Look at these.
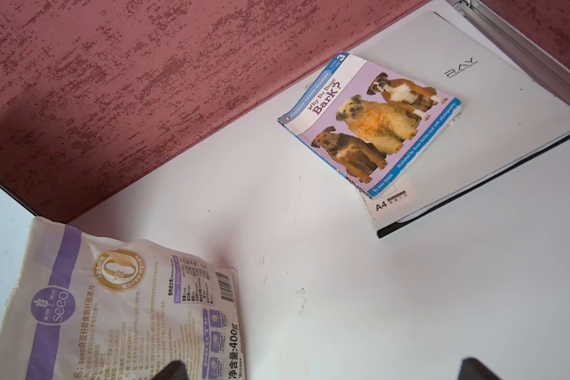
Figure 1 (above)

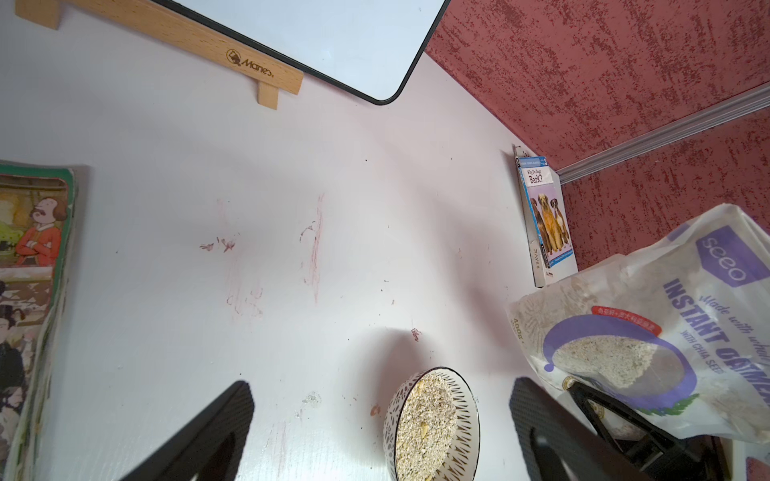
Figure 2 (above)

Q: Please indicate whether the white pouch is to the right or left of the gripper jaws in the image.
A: right
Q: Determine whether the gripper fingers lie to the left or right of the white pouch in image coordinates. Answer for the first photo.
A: right
